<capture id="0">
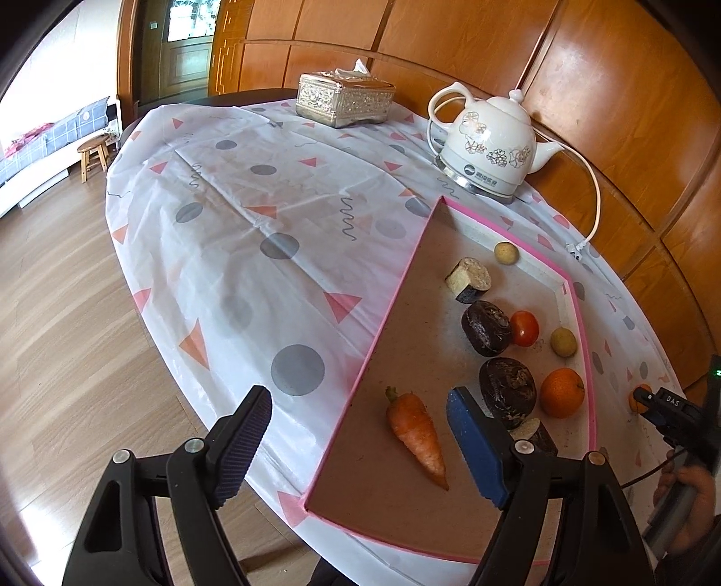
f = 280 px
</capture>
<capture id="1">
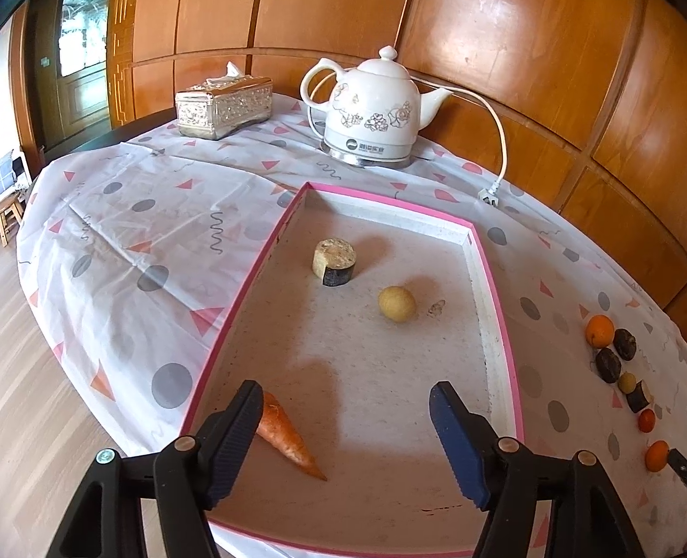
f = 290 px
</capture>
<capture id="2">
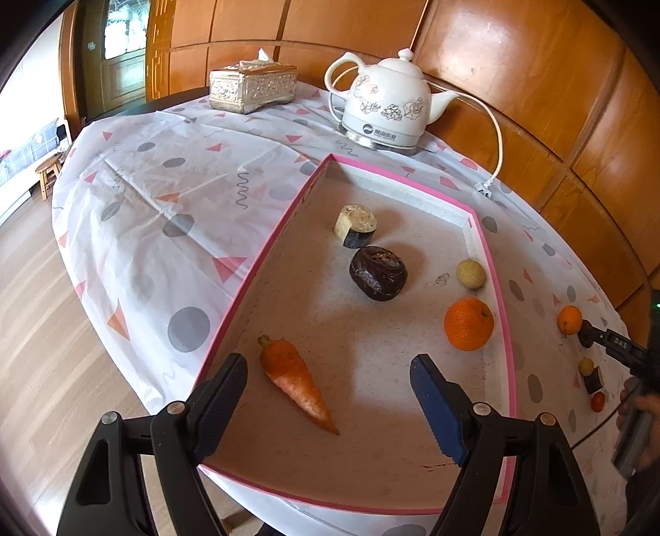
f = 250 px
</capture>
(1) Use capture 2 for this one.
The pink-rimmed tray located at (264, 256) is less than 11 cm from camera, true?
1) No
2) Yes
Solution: 1) No
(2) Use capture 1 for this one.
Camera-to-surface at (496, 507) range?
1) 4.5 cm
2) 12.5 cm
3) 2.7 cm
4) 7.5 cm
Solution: 1) 4.5 cm
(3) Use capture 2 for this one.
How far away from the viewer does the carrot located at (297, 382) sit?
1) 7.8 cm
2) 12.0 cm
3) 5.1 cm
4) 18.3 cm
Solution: 2) 12.0 cm
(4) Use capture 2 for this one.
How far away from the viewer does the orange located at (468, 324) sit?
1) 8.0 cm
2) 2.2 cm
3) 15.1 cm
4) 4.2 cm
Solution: 3) 15.1 cm
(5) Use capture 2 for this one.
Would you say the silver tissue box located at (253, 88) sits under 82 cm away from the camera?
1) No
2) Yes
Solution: 2) Yes
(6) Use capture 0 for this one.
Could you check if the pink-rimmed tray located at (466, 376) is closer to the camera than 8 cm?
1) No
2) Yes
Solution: 1) No
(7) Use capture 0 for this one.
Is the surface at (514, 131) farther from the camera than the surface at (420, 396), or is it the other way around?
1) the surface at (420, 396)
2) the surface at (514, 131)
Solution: 2) the surface at (514, 131)
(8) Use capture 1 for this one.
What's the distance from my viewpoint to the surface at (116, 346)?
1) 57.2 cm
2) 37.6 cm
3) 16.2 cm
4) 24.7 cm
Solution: 3) 16.2 cm
